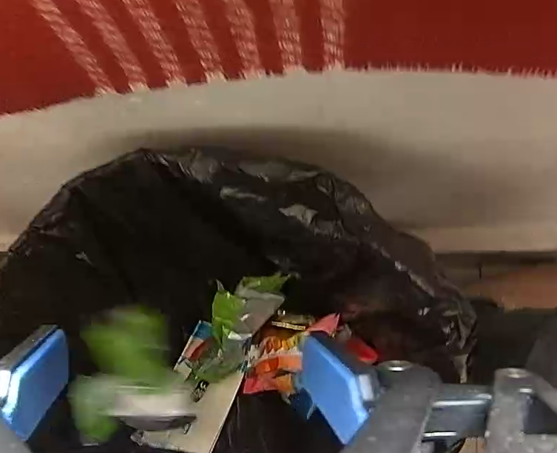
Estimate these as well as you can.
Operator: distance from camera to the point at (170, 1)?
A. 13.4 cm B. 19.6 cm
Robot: A. 13.4 cm
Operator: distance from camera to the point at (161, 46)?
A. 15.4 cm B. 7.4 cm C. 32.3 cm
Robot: A. 15.4 cm
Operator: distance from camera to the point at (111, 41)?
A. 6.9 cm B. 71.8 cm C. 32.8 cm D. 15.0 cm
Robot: D. 15.0 cm
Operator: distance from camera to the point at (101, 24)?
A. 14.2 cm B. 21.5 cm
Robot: A. 14.2 cm
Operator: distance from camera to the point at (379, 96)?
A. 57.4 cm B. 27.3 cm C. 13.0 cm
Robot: B. 27.3 cm
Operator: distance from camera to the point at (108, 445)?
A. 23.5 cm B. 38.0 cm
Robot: B. 38.0 cm
